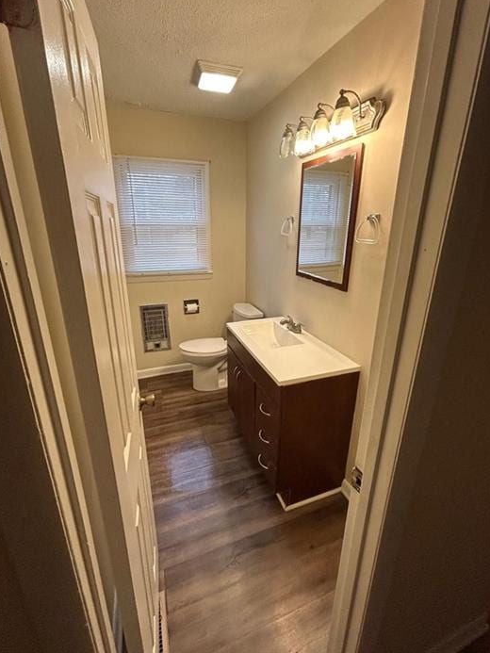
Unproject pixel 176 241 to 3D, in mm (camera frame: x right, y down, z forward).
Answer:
(-674, -847, 2820)

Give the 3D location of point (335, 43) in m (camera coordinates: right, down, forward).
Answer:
(0.48, -1.48, 1.44)

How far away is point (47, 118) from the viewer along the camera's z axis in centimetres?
38

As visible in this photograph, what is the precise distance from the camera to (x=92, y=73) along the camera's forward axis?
0.76 metres

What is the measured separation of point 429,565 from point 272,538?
0.86 meters

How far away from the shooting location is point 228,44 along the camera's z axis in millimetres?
1491

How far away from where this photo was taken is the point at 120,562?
0.67 m

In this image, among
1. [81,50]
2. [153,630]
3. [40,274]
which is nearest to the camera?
[40,274]

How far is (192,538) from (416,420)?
1428mm

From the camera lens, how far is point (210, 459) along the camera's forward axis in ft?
6.58

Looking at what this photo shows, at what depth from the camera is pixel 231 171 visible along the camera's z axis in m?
2.72

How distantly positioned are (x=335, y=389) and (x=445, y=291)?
1.09m

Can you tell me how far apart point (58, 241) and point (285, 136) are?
72.4 inches

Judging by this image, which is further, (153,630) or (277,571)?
(277,571)

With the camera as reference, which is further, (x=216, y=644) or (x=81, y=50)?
(x=216, y=644)

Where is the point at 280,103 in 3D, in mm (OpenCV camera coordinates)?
(260, -1624, 2024)

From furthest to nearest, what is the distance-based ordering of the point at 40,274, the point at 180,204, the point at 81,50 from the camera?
the point at 180,204 > the point at 81,50 > the point at 40,274

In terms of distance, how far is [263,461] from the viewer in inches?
68.1

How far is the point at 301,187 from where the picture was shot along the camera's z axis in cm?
186

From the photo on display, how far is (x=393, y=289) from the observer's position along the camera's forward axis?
58cm

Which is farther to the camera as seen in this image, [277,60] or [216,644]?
[277,60]

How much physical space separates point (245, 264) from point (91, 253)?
258 cm

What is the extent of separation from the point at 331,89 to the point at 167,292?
6.89 feet
